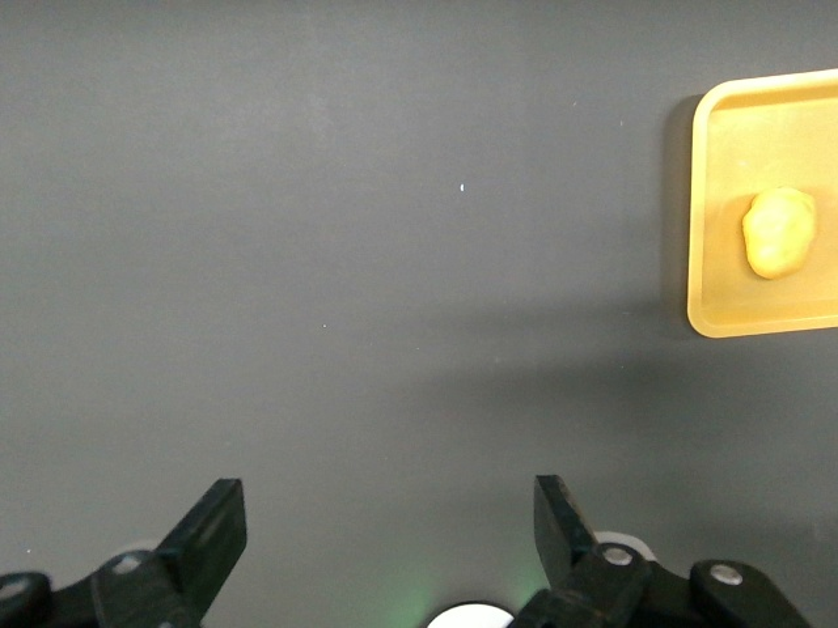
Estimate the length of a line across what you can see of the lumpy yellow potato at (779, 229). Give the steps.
Physical size ~ 9.1 cm
Opposite edges: (779, 187), (779, 276)
Size in the image = 276 - 187 = 89 px
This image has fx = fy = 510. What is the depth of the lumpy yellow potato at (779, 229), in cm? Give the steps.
Depth = focal length * physical size / size in the image = 510 * 9.1 / 89 = 52.1 cm
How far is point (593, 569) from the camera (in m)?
0.103
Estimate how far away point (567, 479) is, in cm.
64.2
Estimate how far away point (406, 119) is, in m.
0.531
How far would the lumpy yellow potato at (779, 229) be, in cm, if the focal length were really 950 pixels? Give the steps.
Depth = focal length * physical size / size in the image = 950 * 9.1 / 89 = 97.1 cm
